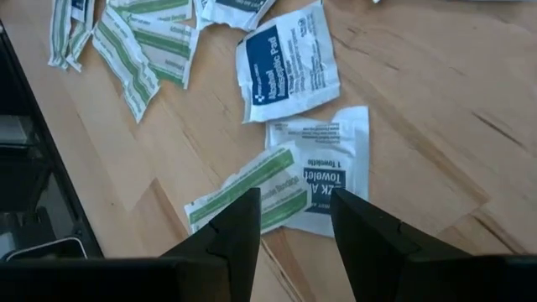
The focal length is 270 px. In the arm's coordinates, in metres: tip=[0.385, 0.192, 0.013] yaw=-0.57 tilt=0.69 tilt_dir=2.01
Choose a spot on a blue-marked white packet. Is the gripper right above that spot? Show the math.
Blue-marked white packet: at (288, 76)
Where the gripper would land: (316, 191)
Error right in the image ≈ -0.014 m
Error up in the image ≈ 0.053 m
Image right, in the arm's axes = (cos(yaw), sin(yaw)) = (cos(-0.57), sin(-0.57)) = (0.842, -0.540)
Image up, in the arm's axes = (-sin(yaw), cos(yaw)) = (0.540, 0.842)
Move = error right × image right + error up × image up = -0.014 × (0.842, -0.540) + 0.053 × (0.540, 0.842) = (0.017, 0.052) m
New position = tip + move = (0.385, 0.192) + (0.017, 0.052) = (0.402, 0.244) m
Length of the move = √(0.017² + 0.052²) = 0.055 m
Lined up (within 0.02 m)? 0.055 ≥ 0.02, so no
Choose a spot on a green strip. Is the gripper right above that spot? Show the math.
Green strip: at (277, 164)
Where the gripper would land: (316, 191)
Error right in the image ≈ -0.021 m
Error up in the image ≈ 0.011 m
Image right, in the arm's axes = (cos(yaw), sin(yaw)) = (cos(-0.57), sin(-0.57)) = (0.842, -0.540)
Image up, in the arm's axes = (-sin(yaw), cos(yaw)) = (0.540, 0.842)
Move = error right × image right + error up × image up = -0.021 × (0.842, -0.540) + 0.011 × (0.540, 0.842) = (-0.012, 0.021) m
New position = tip + move = (0.385, 0.192) + (-0.012, 0.021) = (0.373, 0.213) m
Length of the move = √((-0.012)² + 0.021²) = 0.024 m
Lined up (within 0.02 m)? 0.024 ≥ 0.02, so no
